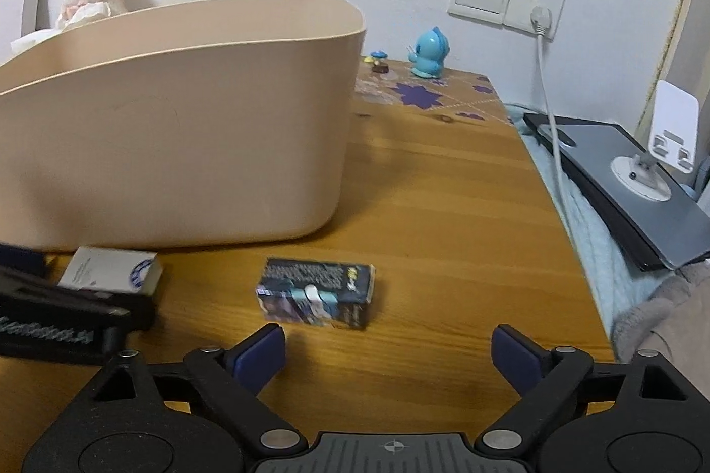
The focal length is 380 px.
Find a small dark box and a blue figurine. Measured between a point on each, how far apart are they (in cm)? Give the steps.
Small dark box: pixel (296, 290), depth ≈ 15.3 cm
Blue figurine: pixel (430, 53), depth ≈ 43.1 cm
Offset across the image ≈ 27.2 cm
Depth offset = 43.1 − 15.3 = 27.8 cm
Distance = √(offset across the image² + depth offset²) = √(27.2² + 27.8²) = 38.9 cm
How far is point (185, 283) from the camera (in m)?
0.173
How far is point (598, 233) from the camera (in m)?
0.364
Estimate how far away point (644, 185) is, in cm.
39.4
